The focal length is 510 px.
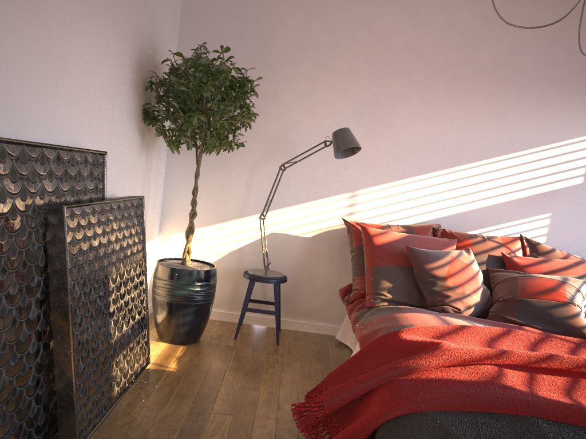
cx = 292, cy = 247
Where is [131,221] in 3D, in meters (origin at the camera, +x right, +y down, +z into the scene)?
(-0.89, -0.14, 2.78)

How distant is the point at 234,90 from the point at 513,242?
2326 mm

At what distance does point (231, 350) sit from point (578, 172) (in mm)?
3008

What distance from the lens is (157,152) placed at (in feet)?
12.3

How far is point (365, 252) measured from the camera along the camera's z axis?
351cm

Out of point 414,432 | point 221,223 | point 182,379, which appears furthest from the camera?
point 221,223

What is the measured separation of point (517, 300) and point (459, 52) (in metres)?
1.97

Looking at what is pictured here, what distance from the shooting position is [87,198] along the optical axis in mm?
2360

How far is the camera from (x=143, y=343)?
302cm

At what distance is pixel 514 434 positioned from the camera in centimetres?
188

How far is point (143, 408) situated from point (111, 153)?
139 cm

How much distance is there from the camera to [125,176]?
3.12 m

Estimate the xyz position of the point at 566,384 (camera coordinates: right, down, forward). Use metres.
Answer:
(1.14, 0.57, 2.12)

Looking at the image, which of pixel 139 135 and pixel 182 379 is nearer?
pixel 182 379

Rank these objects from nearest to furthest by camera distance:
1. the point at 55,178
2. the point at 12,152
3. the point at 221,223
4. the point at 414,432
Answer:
1. the point at 12,152
2. the point at 414,432
3. the point at 55,178
4. the point at 221,223

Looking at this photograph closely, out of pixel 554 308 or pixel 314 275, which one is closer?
pixel 554 308

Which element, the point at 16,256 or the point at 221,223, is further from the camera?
the point at 221,223

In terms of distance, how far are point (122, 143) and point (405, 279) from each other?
6.47 feet

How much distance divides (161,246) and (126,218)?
4.63 ft

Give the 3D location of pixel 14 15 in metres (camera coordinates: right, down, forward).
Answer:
(-0.97, -0.81, 1.77)

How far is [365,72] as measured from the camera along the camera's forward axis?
3898 millimetres

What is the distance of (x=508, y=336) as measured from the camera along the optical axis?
8.06ft

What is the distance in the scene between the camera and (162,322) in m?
3.43
